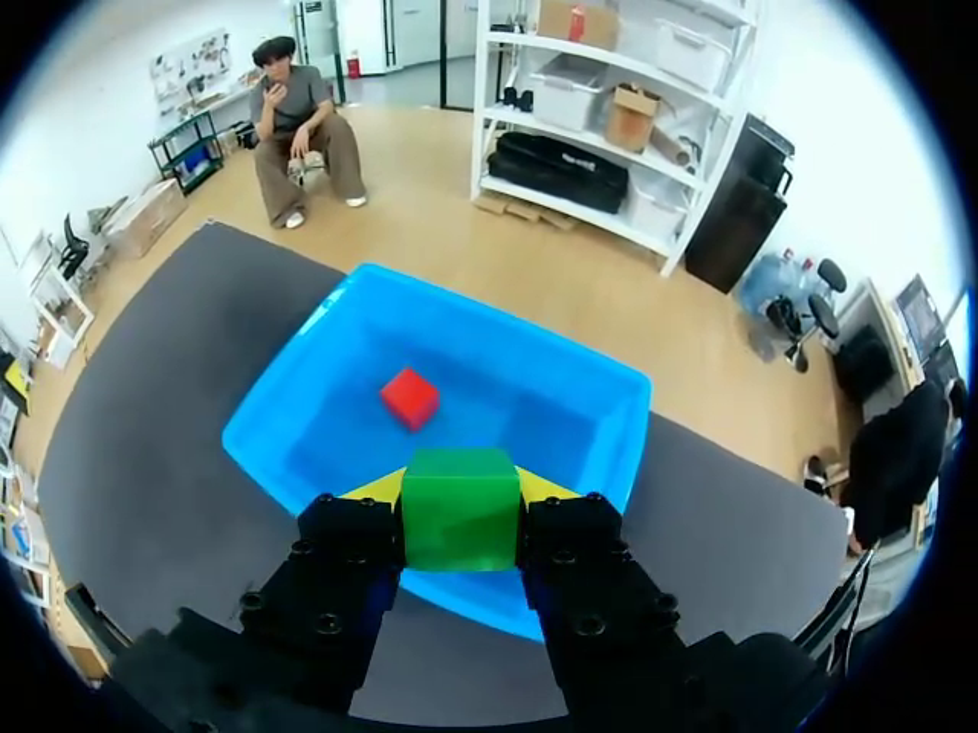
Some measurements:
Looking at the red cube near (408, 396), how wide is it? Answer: 3.7cm.
